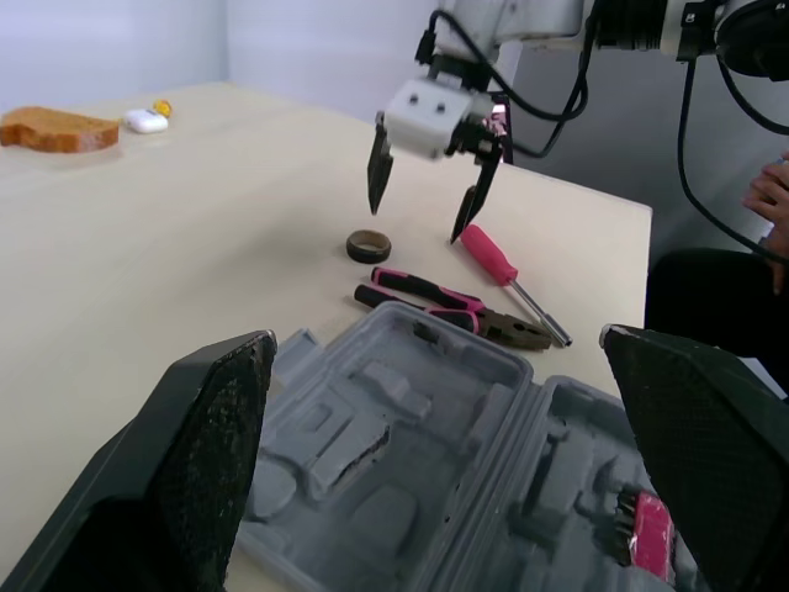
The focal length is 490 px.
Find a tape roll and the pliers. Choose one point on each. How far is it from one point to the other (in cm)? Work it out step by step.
Tape roll: pixel (367, 247), depth ≈ 44.9 cm
Pliers: pixel (464, 311), depth ≈ 37.2 cm
Gap across the image ≈ 9.6 cm
Depth gap = 44.9 - 37.2 = 7.7 cm
Total distance = √(gap across the image² + depth gap²) = √(9.6² + 7.7²) = 12.3 cm
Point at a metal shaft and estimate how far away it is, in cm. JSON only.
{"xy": [546, 320], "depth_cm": 39.0}
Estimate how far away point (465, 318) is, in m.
0.366
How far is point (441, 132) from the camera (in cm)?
32.0
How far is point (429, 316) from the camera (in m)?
0.352
